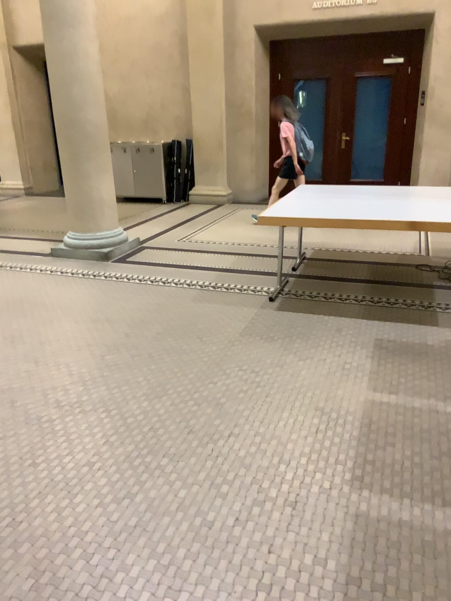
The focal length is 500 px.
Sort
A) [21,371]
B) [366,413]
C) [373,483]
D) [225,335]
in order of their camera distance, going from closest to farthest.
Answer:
[373,483] → [366,413] → [21,371] → [225,335]

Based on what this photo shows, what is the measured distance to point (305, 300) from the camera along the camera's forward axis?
13.3 feet

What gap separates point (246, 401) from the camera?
2.69m

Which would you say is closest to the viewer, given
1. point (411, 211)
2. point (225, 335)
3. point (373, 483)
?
point (373, 483)

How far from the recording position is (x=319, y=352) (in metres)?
3.22

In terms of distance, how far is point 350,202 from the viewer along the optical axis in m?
4.06

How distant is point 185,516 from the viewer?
6.32 feet

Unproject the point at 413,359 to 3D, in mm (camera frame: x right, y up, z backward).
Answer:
(1169, -404, -3084)

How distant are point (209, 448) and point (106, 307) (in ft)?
6.70

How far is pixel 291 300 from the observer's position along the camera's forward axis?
13.4ft

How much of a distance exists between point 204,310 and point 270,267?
1161 mm

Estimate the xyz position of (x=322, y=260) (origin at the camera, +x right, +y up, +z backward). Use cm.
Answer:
(96, 33, -491)

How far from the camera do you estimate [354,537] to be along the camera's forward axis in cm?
181

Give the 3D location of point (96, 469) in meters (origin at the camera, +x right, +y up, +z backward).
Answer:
(-0.57, -0.77, -2.20)

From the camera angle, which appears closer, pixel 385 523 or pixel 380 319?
pixel 385 523

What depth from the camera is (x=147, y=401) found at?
2719 mm

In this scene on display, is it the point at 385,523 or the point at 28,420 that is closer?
the point at 385,523

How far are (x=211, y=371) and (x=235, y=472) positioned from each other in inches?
36.7

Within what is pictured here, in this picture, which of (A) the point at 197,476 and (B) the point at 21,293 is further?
(B) the point at 21,293

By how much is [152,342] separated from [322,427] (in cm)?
141

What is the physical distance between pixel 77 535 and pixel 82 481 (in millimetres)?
297

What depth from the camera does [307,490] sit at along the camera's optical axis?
2037 mm

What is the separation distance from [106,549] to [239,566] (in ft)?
1.59
